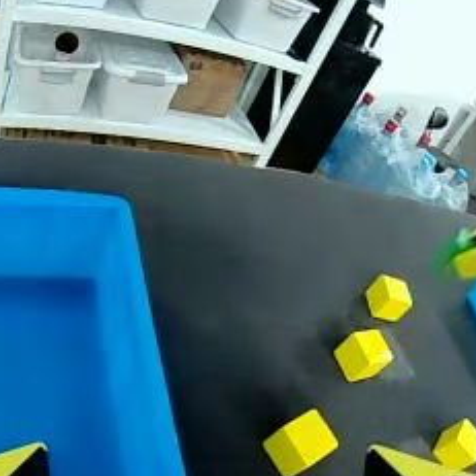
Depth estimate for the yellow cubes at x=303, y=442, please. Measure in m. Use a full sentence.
The yellow cubes at x=303, y=442 appears at a camera distance of 0.248 m.
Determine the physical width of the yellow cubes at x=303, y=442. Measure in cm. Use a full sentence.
In reality, the yellow cubes at x=303, y=442 is 4.3 cm wide.
